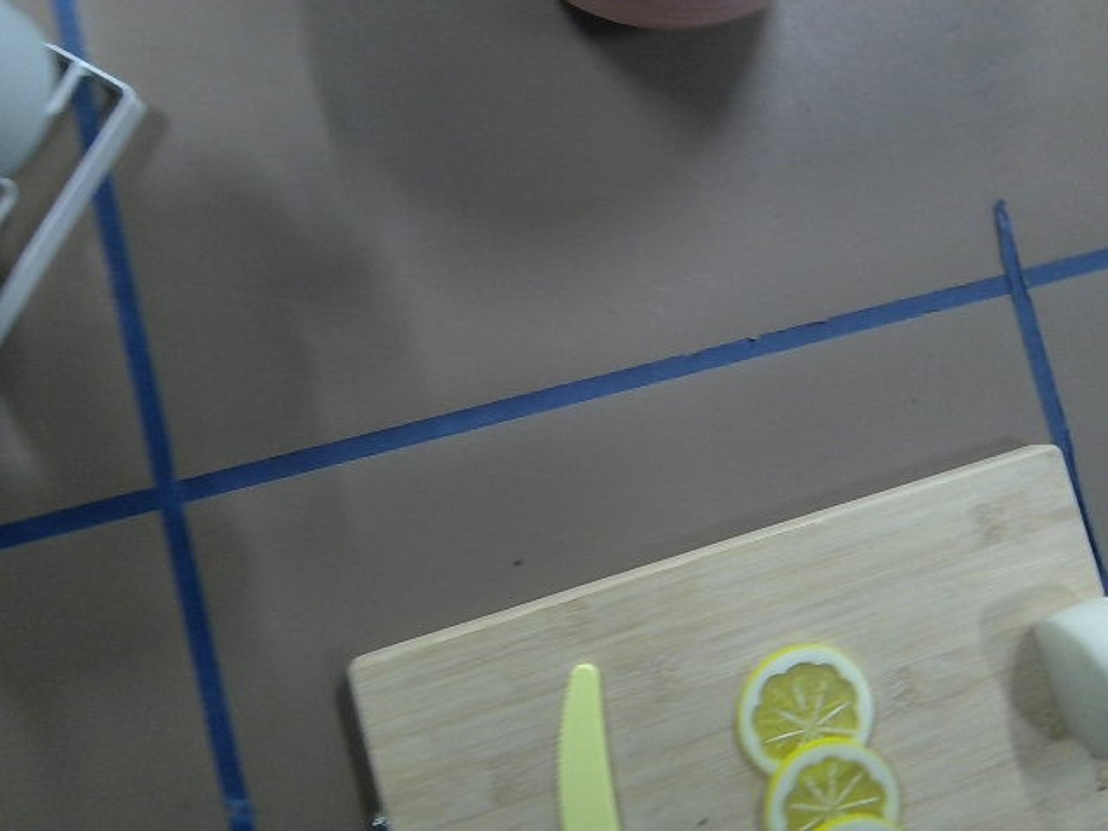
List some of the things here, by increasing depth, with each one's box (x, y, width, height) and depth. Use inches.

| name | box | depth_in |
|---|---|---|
| white cup | [0, 0, 57, 178] | 10.3 |
| yellow knife | [557, 665, 63, 166] | 12.9 |
| yellow lemon slice | [763, 739, 137, 92] | 13.3 |
| yellow lemon slice | [736, 644, 138, 130] | 13.4 |
| white wire rack | [0, 45, 145, 300] | 13.6 |
| wooden cutting board | [350, 447, 758, 384] | 14.0 |

